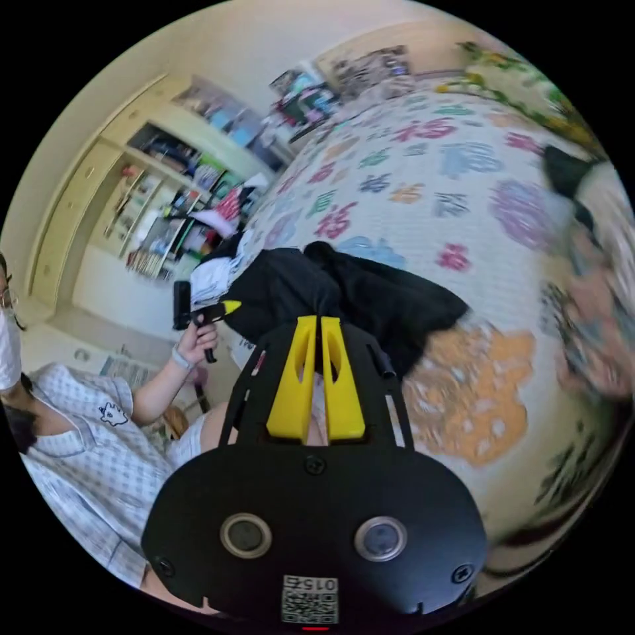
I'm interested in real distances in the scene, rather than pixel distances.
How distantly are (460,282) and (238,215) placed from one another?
1392 mm

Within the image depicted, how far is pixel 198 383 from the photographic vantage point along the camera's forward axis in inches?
70.52

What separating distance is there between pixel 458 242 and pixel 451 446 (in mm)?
250

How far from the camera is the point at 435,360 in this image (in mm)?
181

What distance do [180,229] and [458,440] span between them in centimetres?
266.8

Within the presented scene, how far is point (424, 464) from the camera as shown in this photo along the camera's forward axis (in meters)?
0.042

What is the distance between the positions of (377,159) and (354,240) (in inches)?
11.50

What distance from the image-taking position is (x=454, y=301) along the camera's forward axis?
0.182 m

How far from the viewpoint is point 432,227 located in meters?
0.226

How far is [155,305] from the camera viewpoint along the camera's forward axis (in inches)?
81.79

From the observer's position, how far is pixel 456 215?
0.666 feet

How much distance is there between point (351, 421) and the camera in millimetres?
61

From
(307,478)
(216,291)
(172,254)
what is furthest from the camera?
(172,254)

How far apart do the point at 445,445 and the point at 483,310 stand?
0.152 m

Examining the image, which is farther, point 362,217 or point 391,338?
point 362,217

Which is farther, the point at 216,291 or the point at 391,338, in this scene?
the point at 216,291

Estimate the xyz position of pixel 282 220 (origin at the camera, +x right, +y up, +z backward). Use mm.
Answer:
(-126, 354, -582)

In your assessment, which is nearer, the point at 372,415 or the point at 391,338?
the point at 372,415

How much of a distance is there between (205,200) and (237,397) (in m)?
2.551

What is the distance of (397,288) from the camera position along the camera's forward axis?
0.225 metres

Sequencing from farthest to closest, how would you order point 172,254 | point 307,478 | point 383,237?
point 172,254, point 383,237, point 307,478

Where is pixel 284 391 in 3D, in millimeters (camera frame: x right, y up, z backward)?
(-14, -28, -72)

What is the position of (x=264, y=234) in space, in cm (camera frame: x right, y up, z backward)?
(-20.2, 33.3, -63.9)
